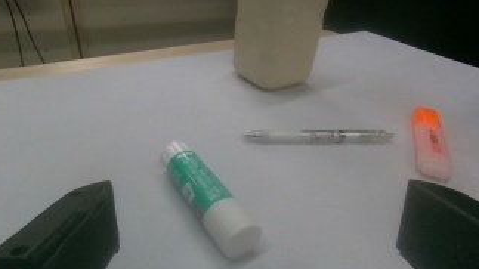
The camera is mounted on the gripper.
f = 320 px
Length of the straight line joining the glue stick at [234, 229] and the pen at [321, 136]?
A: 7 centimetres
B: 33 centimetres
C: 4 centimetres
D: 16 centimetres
D
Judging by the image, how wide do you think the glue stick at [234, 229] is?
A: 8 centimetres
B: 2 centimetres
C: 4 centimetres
B
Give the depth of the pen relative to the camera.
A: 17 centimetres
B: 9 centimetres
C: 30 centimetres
C
